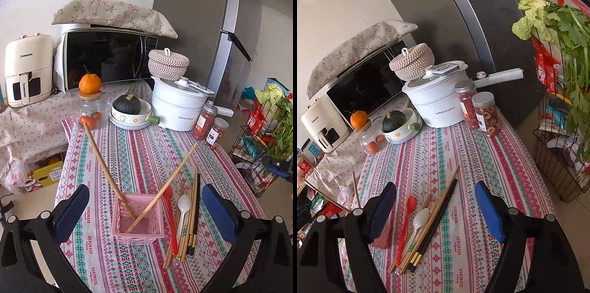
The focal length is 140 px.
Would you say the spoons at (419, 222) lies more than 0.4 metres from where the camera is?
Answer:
No
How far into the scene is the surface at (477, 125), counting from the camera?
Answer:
Looks like 0.416 metres.
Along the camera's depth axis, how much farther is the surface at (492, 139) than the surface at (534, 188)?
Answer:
The surface at (492, 139) is farther by 0.144 metres.
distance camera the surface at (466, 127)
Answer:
0.450 metres from the camera.
